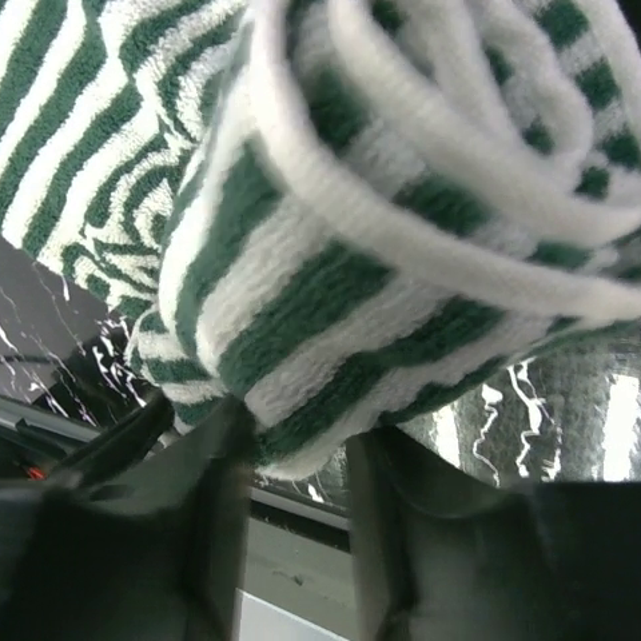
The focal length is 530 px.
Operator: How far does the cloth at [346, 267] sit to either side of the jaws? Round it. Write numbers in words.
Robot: Right: one centimetre.
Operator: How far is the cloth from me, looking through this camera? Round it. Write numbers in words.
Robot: Nine centimetres.
